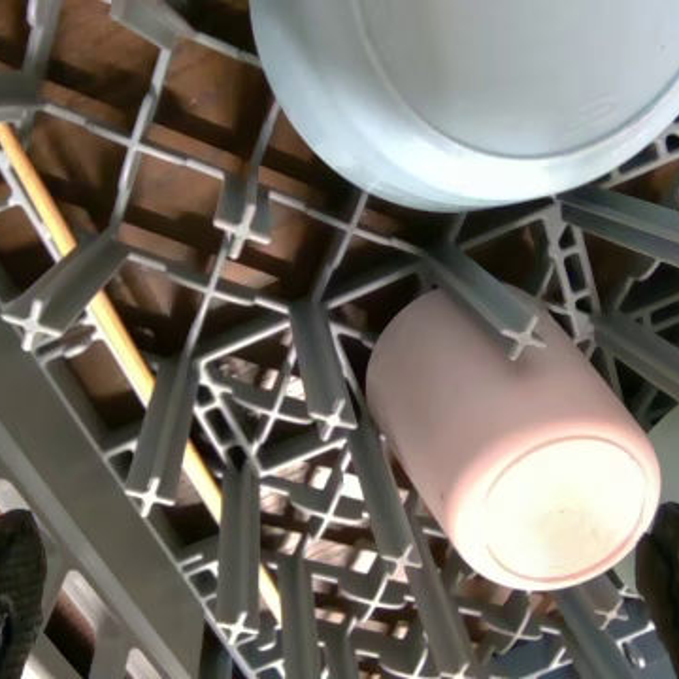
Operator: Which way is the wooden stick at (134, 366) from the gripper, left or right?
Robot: left
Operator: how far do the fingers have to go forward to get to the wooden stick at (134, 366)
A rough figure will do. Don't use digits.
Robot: thirteen centimetres
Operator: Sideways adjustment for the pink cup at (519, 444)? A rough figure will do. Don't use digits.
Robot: five centimetres right
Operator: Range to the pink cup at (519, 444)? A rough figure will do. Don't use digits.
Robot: fifteen centimetres
